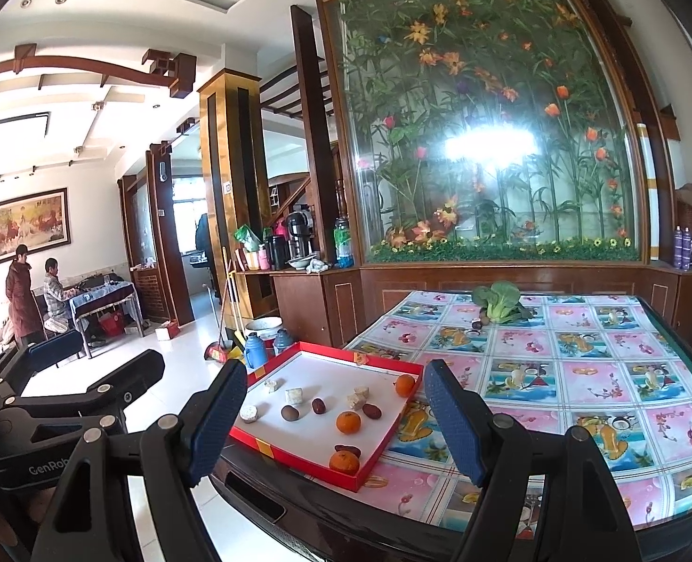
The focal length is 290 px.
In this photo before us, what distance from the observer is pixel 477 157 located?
4.541ft

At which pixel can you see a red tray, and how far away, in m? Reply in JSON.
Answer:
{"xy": [374, 460], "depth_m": 0.287}

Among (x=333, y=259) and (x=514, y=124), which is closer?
(x=514, y=124)

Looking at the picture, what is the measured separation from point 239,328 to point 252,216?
941mm

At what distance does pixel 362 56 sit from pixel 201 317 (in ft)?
11.705

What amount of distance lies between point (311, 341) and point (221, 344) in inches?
37.70

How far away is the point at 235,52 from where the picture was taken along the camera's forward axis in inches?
75.38

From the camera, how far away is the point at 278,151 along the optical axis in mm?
5432

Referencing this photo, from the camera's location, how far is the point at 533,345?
50.2 cm

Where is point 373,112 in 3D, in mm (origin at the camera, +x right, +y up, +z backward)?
(180, 1054, -1588)

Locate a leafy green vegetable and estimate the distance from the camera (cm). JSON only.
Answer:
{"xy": [499, 301], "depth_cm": 63.4}

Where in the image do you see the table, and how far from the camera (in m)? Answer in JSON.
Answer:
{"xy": [575, 381], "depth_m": 0.352}

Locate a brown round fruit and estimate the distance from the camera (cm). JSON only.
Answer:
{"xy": [288, 413], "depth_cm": 37.3}

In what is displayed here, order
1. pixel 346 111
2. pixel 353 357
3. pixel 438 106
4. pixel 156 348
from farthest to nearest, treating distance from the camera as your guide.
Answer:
pixel 156 348
pixel 346 111
pixel 438 106
pixel 353 357

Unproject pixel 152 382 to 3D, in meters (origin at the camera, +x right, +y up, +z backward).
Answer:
(-0.098, -0.052, -0.118)

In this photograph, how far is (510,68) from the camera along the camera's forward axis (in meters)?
1.101

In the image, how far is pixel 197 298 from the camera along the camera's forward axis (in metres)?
4.245

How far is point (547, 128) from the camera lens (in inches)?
44.53

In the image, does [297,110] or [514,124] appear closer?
[514,124]

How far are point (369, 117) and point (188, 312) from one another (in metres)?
3.228

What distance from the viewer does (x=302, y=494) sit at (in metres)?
0.252
